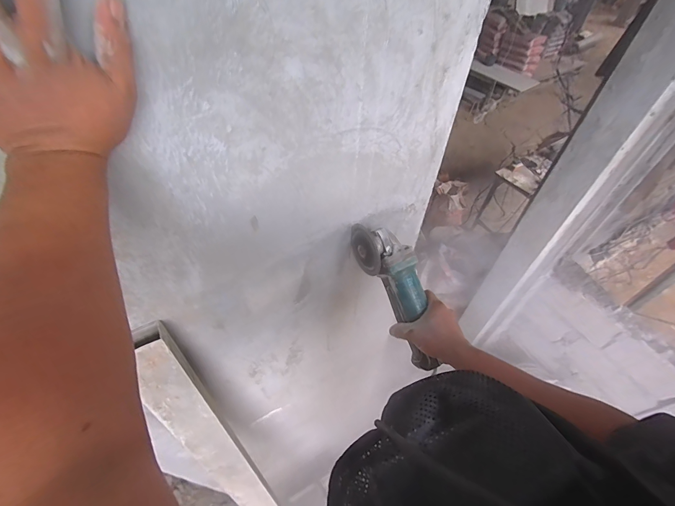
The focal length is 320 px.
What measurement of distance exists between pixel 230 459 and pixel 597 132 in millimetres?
1518

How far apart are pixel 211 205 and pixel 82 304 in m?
0.252

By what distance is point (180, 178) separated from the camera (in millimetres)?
372

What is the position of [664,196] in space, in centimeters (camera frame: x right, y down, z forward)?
(175.1, -30.2, 171.6)

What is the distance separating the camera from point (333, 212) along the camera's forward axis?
0.552 meters

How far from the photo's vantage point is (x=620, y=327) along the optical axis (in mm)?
1556

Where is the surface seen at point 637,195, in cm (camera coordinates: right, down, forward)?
(143.9, -27.4, 153.9)

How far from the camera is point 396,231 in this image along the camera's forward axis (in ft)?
2.249

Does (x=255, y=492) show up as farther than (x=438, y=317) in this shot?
Yes

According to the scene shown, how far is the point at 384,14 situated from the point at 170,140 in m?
0.280

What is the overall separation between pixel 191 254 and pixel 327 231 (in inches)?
8.99

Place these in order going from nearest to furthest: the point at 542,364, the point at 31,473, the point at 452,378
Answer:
the point at 31,473
the point at 452,378
the point at 542,364

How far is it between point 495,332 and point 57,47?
7.659ft

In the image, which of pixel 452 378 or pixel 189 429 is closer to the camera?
pixel 452 378

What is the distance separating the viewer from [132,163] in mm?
335

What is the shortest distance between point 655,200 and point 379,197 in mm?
1993

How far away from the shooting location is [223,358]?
683mm

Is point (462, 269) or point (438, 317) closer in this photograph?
point (438, 317)

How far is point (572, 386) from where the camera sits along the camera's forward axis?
1.884m

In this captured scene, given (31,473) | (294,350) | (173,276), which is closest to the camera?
(31,473)

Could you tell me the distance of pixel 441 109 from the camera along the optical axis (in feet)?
1.685

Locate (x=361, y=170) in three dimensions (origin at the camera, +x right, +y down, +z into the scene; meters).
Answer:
(0.039, -0.131, 0.511)

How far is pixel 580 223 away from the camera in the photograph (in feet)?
4.643
